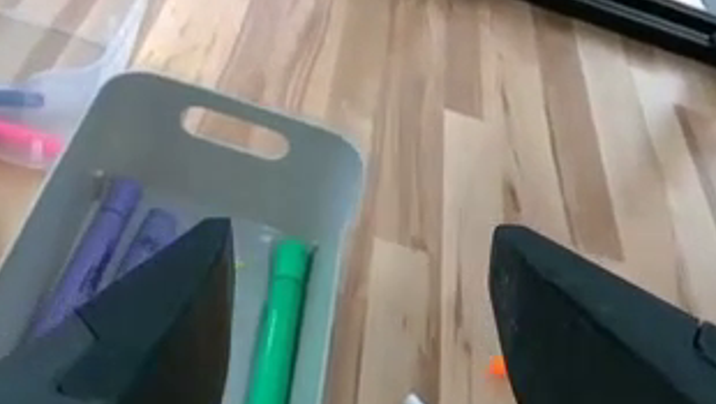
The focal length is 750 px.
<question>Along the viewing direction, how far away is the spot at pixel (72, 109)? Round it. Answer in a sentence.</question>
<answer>From where the picture was taken, the spot at pixel (72, 109) is about 0.40 m away.</answer>
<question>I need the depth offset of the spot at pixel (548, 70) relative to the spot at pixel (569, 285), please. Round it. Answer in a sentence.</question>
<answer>The spot at pixel (548, 70) is farther from the camera than the spot at pixel (569, 285) by 0.57 m.</answer>
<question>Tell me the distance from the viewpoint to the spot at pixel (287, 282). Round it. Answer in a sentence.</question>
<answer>From where the picture was taken, the spot at pixel (287, 282) is about 0.39 m away.</answer>
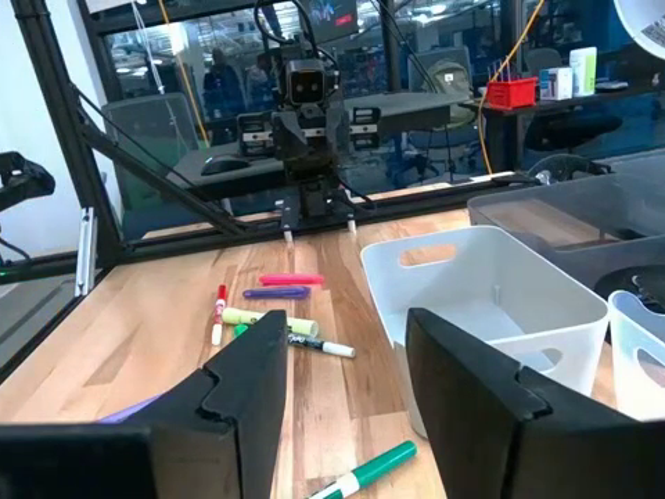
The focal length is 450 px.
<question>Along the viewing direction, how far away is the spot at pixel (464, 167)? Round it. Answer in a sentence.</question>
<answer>From where the picture was taken, the spot at pixel (464, 167) is about 3.18 m away.</answer>
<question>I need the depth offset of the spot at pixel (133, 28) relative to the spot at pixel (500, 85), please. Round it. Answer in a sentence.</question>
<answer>The spot at pixel (133, 28) is farther from the camera than the spot at pixel (500, 85) by 1.05 m.</answer>
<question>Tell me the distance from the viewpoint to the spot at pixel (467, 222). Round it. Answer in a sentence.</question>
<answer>From where the picture was taken, the spot at pixel (467, 222) is about 0.70 m away.</answer>
